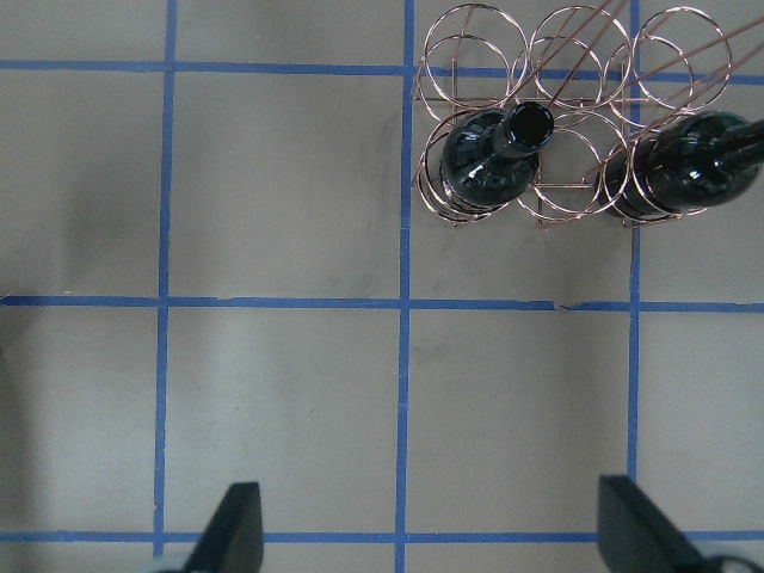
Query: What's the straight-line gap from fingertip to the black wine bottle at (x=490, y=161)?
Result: 0.268 m
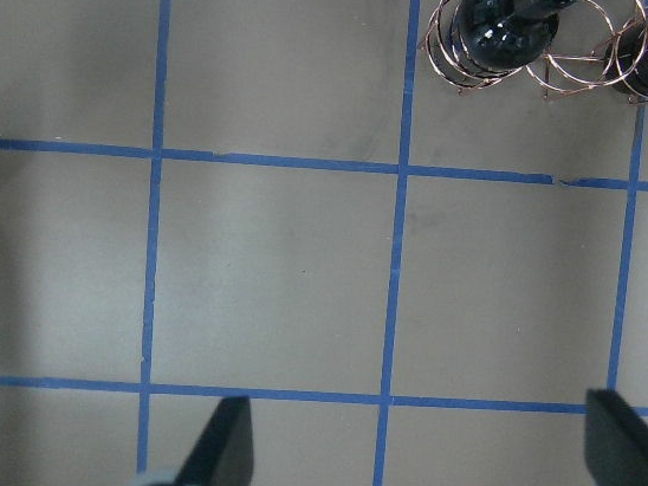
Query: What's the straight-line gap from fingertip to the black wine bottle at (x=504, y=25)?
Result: 0.279 m
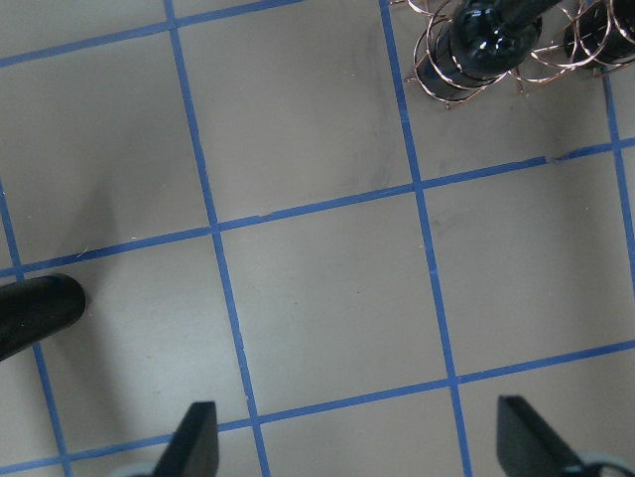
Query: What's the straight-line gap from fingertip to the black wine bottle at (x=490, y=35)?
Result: 0.315 m
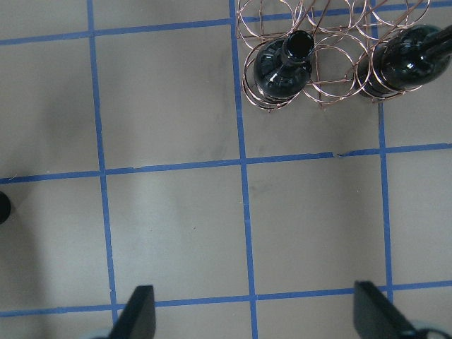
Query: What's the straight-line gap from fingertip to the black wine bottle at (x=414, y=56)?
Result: 0.353 m
